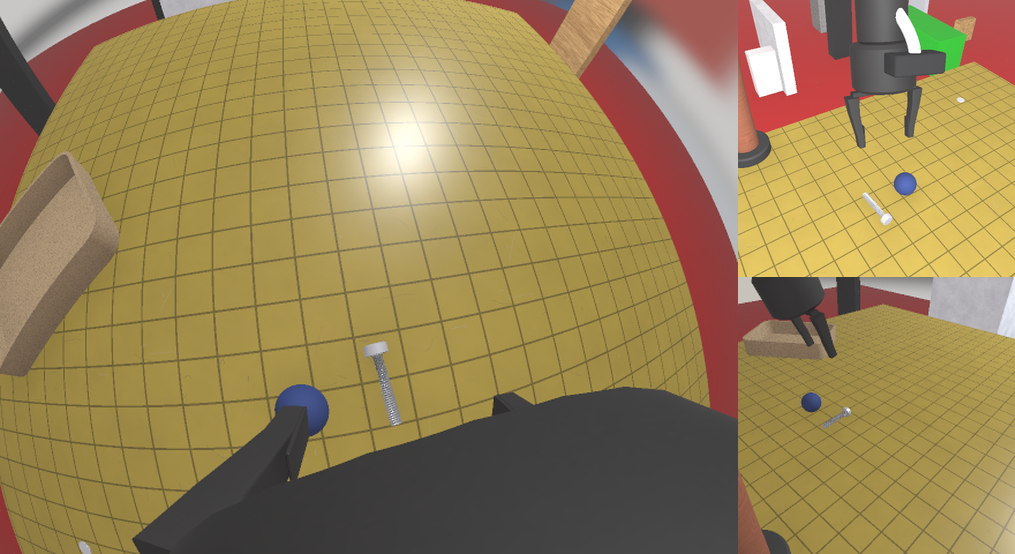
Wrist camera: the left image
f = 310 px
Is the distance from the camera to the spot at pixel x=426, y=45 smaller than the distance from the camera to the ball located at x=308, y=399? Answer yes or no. no
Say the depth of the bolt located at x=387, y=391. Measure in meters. 0.228m
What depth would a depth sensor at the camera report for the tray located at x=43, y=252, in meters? 0.233m
